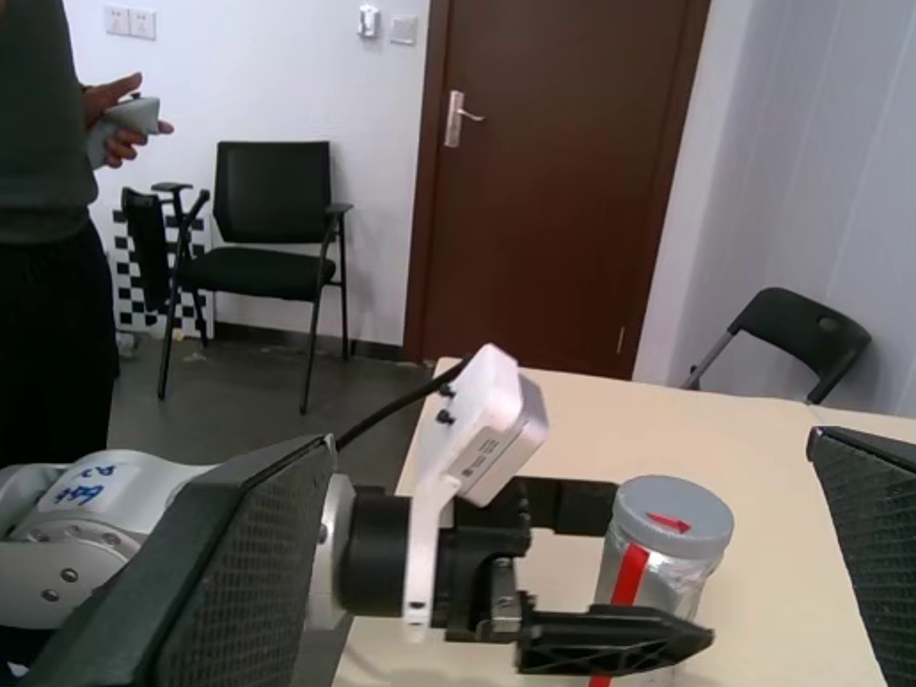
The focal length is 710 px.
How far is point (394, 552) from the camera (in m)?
0.260
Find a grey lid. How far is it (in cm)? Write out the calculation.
Position in the image: (696, 535)
Endpoints: (617, 498), (730, 535)
Apparent size = sqrt((730 - 617)**2 + (535 - 498)**2) = 119 px
Physical size ~ 5.0 cm
Distance from the camera = focal length * physical size / apparent size = 710 * 5.0 / 119 = 29.8 cm
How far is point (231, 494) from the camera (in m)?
0.073
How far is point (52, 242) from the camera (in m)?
0.877
